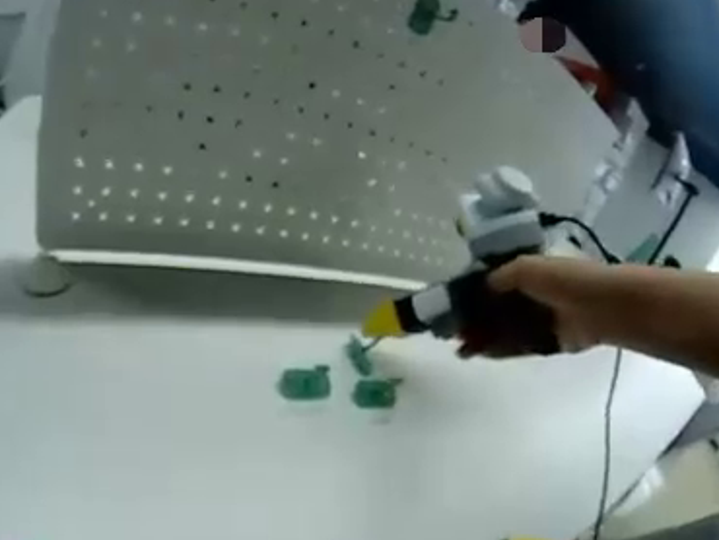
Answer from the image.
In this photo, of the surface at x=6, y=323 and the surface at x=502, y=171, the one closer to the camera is the surface at x=6, y=323.
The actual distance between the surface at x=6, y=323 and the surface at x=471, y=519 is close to 0.410m.
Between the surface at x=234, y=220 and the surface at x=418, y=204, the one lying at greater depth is the surface at x=418, y=204.
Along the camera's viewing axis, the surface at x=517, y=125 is 0.472m out.
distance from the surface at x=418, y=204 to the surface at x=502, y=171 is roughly 0.163m
